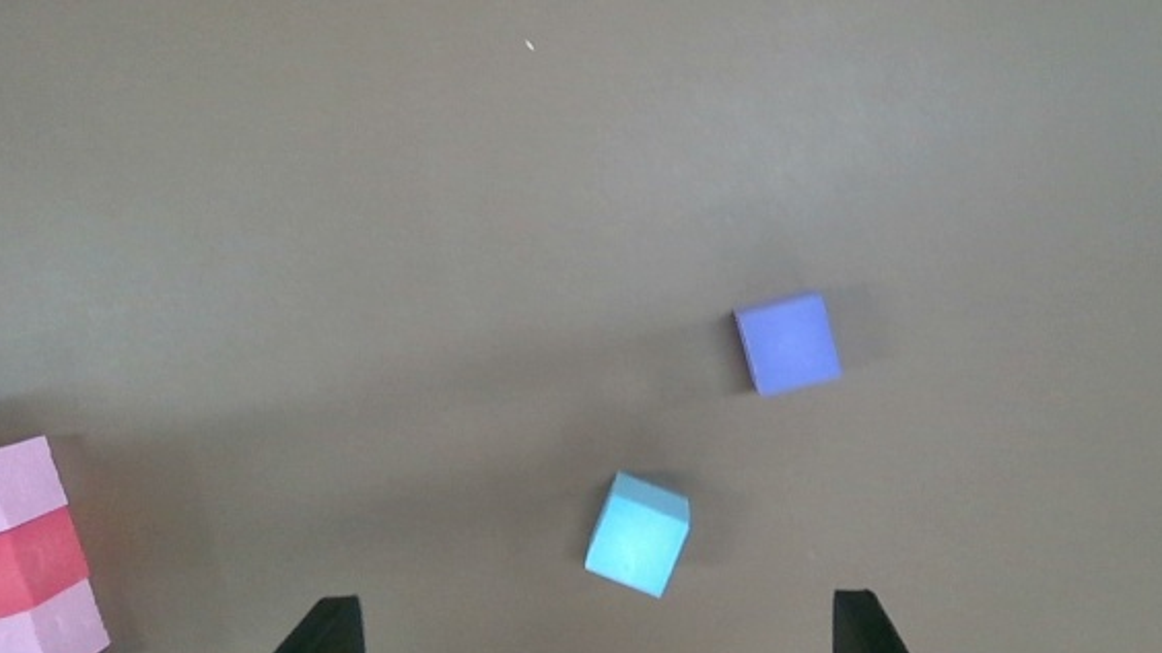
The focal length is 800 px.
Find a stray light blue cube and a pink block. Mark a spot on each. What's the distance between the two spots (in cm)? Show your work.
Stray light blue cube: at (643, 520), depth ≈ 57.3 cm
Pink block: at (40, 643), depth ≈ 59.5 cm
Offset in the image plane ≈ 46.6 cm
Depth offset = 59.5 - 57.3 = 2.2 cm
Distance = sqrt(offset in the image plane^2 + depth offset^2) = sqrt(46.6^2 + 2.2^2) = 46.7 cm
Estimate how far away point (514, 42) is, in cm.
60.1
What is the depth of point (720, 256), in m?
0.612
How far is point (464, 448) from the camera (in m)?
0.631
